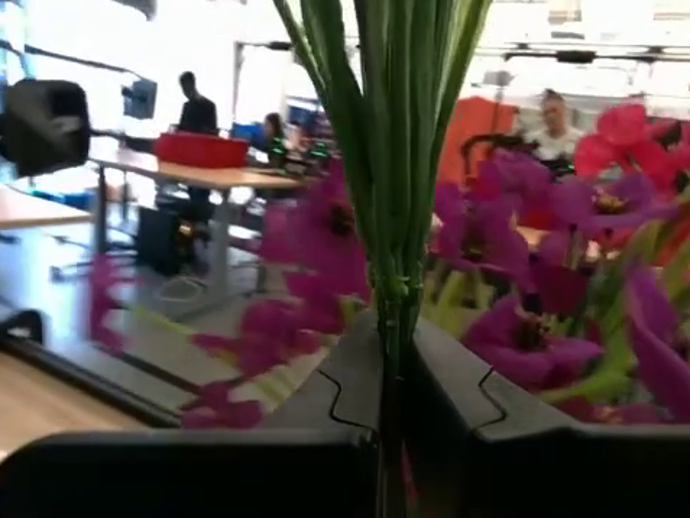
The range from the camera to the surface at (216, 253) is 2.97 m.
The range from the camera to the surface at (340, 389) is 0.07 m.
The range from the camera to the surface at (151, 272) is 3.41 m.
The range from the camera to the surface at (145, 136) is 3.77 m.
The range from the camera to the surface at (100, 197) is 3.42 m.
